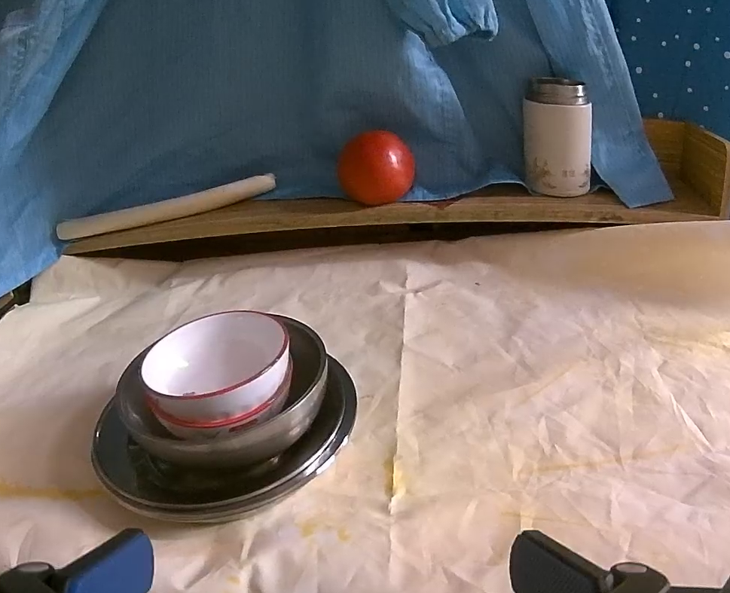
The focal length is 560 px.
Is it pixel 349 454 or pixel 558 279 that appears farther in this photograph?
pixel 558 279

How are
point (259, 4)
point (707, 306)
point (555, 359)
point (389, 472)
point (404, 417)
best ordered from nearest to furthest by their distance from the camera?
point (389, 472)
point (404, 417)
point (555, 359)
point (707, 306)
point (259, 4)

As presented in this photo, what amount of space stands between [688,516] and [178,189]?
1.791 feet

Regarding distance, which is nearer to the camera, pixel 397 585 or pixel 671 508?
pixel 397 585

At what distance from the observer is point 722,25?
1.473 ft

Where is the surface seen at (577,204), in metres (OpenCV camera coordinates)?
(0.198, -0.092, 0.495)

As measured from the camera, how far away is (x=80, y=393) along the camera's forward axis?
1.299 feet

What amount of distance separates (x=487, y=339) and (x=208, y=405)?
230 millimetres

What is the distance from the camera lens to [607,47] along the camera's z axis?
0.471m

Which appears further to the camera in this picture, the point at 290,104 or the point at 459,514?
the point at 290,104

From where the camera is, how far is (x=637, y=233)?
0.469 meters

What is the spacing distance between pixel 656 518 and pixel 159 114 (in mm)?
552

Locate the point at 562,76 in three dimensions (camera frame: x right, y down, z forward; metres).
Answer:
(0.193, -0.223, 0.497)

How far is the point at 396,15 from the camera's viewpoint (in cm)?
42.1

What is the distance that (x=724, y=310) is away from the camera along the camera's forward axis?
427 millimetres

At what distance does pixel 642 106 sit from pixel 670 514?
1.475ft

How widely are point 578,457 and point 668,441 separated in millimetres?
64

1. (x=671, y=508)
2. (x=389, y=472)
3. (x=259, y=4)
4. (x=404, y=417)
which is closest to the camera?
(x=671, y=508)

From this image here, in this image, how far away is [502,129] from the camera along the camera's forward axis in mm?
540

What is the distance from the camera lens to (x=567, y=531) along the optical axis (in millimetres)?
246

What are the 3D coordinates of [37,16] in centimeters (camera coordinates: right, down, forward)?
(-23.1, -21.9, 32.3)

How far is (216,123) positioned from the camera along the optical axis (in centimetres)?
54.5

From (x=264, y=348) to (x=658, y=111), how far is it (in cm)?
49.6
